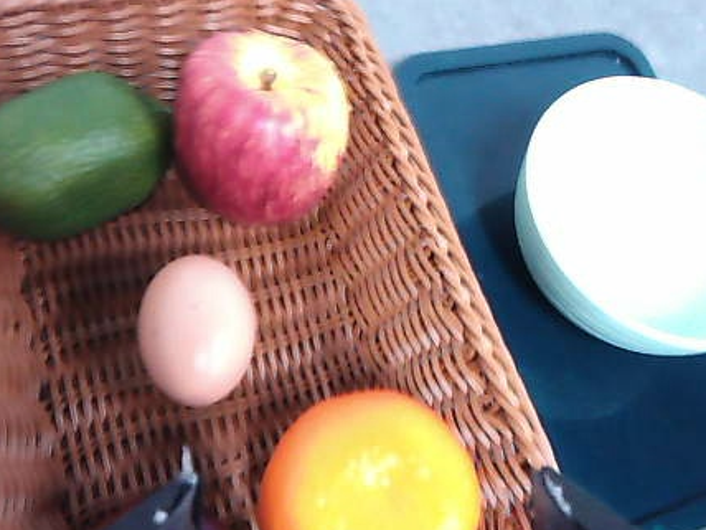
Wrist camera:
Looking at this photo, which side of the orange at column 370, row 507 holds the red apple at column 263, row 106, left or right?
left
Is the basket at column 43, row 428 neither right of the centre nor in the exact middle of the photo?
yes
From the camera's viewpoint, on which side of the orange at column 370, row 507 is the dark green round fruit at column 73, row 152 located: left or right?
left
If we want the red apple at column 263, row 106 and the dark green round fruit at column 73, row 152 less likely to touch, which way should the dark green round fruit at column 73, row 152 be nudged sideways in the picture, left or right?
left
